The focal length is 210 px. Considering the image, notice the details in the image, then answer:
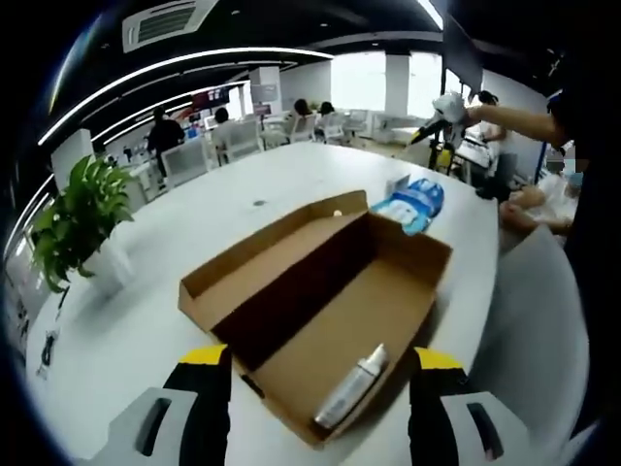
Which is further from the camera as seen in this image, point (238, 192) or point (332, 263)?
point (238, 192)

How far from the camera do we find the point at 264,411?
0.188m

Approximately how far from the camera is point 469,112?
1.019ft

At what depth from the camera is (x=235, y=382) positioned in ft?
0.704

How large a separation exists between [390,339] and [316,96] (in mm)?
5979

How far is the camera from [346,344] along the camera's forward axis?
253 millimetres

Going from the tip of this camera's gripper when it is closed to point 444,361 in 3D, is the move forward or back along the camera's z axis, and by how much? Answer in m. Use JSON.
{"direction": "back", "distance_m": 0.039}

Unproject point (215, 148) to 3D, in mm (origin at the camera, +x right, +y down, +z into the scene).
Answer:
(-1419, -1441, 2220)

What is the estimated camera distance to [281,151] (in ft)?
3.315

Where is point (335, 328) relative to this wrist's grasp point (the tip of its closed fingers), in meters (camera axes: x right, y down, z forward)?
(0.022, 0.051, 0.148)

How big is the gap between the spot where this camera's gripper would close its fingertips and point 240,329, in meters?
0.126

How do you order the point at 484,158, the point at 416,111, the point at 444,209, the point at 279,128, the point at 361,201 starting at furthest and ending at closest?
the point at 416,111
the point at 279,128
the point at 484,158
the point at 444,209
the point at 361,201

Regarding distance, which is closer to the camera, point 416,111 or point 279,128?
point 279,128

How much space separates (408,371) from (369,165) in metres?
0.775

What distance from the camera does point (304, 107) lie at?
227.2cm

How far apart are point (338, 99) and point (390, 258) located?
5.456m

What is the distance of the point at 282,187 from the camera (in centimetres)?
63.2

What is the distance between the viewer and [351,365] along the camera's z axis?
0.230 meters

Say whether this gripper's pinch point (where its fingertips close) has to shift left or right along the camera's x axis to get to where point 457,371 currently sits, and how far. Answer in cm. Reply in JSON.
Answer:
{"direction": "right", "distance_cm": 7.1}

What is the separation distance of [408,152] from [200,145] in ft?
7.605

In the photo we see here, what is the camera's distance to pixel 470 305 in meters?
0.280

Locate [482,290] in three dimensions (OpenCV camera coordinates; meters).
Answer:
(0.306, 0.067, 0.297)

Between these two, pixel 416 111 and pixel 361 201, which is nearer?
pixel 361 201

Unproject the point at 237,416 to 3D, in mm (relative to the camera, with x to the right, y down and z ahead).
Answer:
(-104, 199, 178)

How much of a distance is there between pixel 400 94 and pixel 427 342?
16.368 feet

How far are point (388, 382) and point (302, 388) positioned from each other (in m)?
0.107

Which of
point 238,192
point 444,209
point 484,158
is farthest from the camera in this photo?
point 484,158
